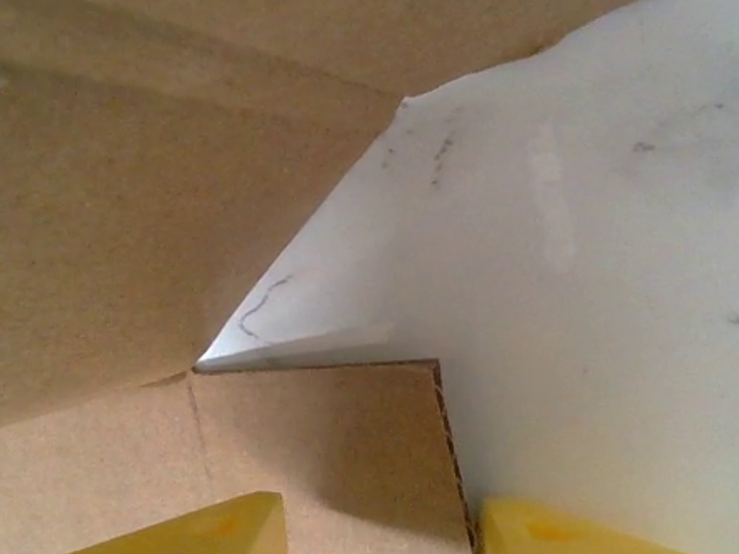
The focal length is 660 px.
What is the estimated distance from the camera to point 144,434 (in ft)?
0.401

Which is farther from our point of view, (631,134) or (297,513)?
(297,513)

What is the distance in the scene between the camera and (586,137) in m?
0.077

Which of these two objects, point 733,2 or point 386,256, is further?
point 386,256

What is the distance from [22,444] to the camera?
14.0 cm

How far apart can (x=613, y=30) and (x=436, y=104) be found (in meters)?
0.023

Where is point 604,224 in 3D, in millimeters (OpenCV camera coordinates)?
(28, -6, 78)

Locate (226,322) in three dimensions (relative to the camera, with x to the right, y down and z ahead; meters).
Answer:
(-0.023, 0.007, 0.107)

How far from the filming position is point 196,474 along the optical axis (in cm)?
11.8

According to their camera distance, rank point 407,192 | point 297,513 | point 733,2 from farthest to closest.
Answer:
point 297,513, point 407,192, point 733,2

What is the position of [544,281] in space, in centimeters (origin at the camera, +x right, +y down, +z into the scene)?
(2.2, 0.1, 8.3)

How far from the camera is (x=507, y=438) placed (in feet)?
0.293

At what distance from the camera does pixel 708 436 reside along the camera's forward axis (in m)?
0.078

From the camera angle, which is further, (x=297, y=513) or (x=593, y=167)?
(x=297, y=513)

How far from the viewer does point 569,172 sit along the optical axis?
0.259 ft

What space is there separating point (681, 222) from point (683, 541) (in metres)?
0.040

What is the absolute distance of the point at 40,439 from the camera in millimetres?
137

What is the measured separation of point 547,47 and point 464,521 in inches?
2.57

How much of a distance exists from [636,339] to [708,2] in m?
0.039

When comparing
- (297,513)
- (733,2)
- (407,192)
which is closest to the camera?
(733,2)

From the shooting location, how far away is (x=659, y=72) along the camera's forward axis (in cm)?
7.2

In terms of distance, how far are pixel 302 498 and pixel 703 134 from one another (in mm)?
79
